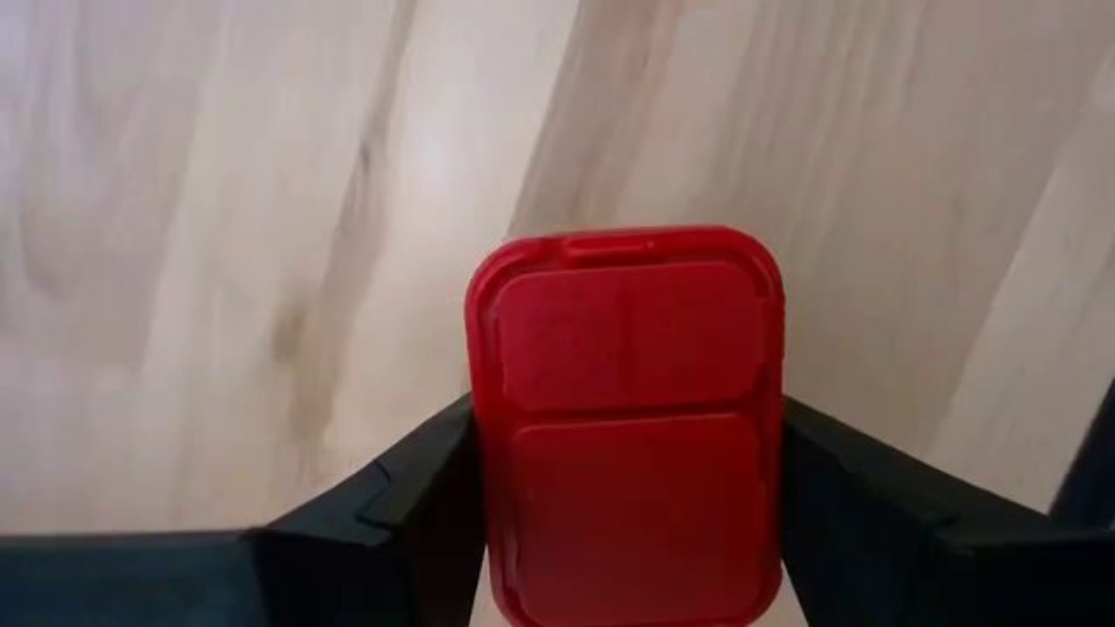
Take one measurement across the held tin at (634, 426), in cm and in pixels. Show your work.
Physical size ≈ 4.6 cm
Opposite edges: (478, 426), (779, 426)
Apparent size = 779 - 478 = 301 px
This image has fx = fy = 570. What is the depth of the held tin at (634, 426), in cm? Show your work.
Depth = focal length × physical size / apparent size = 570 × 4.6 / 301 = 8.7 cm
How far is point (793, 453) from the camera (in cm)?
8.3
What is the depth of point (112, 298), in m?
0.163
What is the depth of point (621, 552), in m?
0.089
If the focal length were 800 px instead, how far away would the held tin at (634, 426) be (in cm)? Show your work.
Depth = focal length × physical size / apparent size = 800 × 4.6 / 301 = 12.2 cm
